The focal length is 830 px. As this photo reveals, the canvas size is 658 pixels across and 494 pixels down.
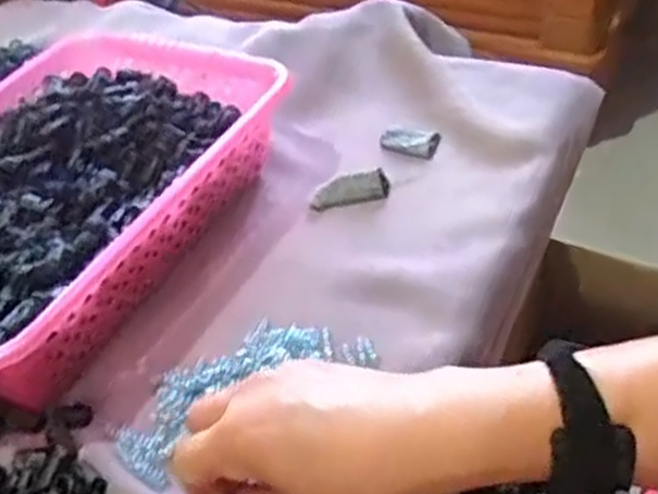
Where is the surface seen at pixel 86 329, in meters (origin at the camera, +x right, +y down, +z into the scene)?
(-0.139, 0.047, 0.491)

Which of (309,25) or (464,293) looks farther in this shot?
(309,25)

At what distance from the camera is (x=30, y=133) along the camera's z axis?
1.948ft

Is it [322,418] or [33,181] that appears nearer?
[322,418]

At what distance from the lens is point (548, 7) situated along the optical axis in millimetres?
1369

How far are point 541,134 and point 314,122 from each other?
0.180m

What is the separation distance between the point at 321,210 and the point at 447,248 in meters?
0.102

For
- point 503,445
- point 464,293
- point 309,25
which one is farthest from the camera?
point 309,25

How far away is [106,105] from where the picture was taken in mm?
611

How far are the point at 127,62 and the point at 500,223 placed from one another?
1.057 ft

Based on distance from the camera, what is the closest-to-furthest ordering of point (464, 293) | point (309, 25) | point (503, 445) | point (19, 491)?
point (503, 445)
point (19, 491)
point (464, 293)
point (309, 25)

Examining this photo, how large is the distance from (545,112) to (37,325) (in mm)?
405

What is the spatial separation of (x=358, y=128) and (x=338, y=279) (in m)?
0.165

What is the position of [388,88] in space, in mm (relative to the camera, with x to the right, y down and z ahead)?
(49, -128, 666)

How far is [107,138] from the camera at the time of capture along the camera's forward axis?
590mm

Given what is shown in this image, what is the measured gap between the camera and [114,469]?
1.470 ft

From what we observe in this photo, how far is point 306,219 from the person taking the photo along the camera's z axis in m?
0.598

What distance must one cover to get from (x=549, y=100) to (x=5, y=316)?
43.5 cm

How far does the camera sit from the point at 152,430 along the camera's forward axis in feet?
1.537

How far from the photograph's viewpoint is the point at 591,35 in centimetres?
139.4

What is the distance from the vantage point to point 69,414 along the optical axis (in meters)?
0.481

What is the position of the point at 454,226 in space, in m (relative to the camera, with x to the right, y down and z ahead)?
(0.086, -0.014, 0.567)

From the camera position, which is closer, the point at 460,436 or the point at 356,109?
the point at 460,436
